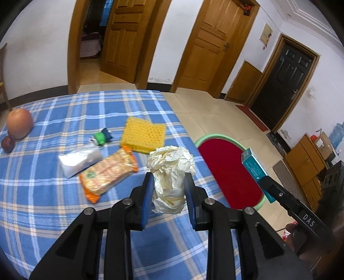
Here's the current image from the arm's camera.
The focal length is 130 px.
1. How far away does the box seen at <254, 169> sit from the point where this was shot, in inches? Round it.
6 in.
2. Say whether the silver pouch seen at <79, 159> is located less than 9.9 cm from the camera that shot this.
No.
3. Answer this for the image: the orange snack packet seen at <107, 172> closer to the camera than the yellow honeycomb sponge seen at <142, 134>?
Yes.
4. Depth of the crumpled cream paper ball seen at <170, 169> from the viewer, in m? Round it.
0.11 m.
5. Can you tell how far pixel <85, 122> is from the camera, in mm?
239 mm.
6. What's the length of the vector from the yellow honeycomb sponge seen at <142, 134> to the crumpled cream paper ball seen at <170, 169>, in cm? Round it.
14 cm.
